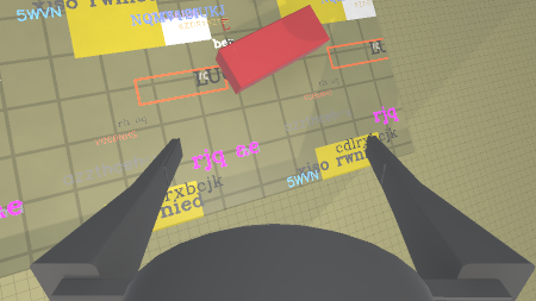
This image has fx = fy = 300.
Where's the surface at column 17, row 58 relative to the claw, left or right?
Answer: From what I can see, left.
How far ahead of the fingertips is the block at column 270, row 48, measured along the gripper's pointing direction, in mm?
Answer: It's 195mm.
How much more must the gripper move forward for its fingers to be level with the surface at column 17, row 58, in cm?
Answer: It's 15cm.
